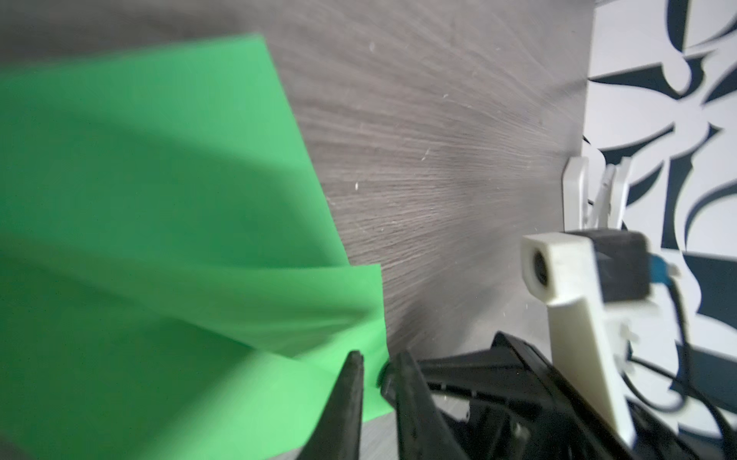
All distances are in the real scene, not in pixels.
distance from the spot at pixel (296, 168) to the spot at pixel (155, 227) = 4.7 cm
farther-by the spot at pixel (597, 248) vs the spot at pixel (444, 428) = 5.3 cm
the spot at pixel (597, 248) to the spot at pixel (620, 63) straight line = 64.4 cm
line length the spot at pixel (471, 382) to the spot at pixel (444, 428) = 7.3 cm
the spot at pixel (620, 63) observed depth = 51.8 cm
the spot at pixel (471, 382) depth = 12.4 cm
